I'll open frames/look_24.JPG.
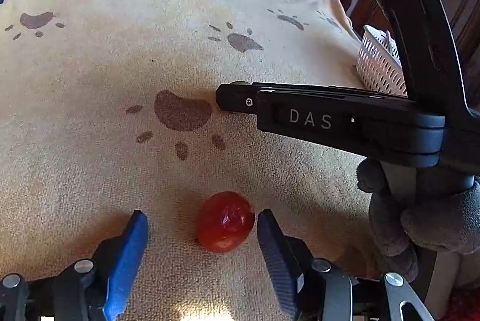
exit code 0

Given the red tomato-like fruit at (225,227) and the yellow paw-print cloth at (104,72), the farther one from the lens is the yellow paw-print cloth.
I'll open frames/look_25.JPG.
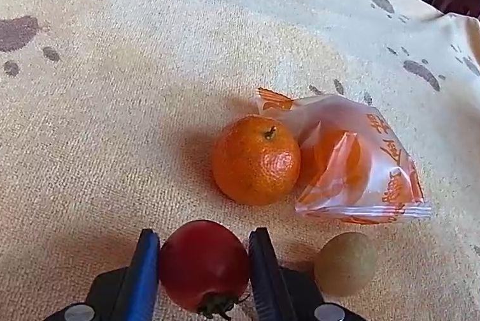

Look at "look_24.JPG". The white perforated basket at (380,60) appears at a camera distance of 26 cm.
